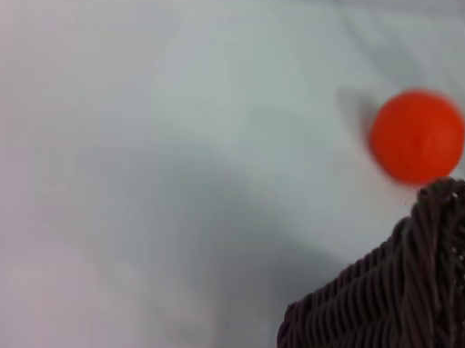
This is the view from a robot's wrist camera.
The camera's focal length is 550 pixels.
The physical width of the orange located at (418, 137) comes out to 0.077 meters.
